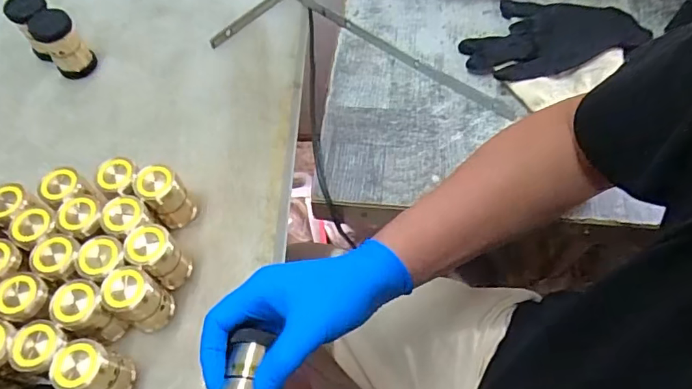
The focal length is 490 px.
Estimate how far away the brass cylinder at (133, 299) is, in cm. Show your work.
Opposite edges: (108, 273), (166, 324)
Actual size ≈ 6.5 cm
Size in the image = √((166 − 108)² + (324 − 273)²) = 77 px
Distance = focal length × actual size / size in the image = 490 × 6.5 / 77 = 41.4 cm
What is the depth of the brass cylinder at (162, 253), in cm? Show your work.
Opposite edges: (129, 233), (190, 276)
Actual size ≈ 6.6 cm
Size in the image = √((190 − 129)² + (276 − 233)²) = 75 px
Distance = focal length × actual size / size in the image = 490 × 6.6 / 75 = 43.1 cm
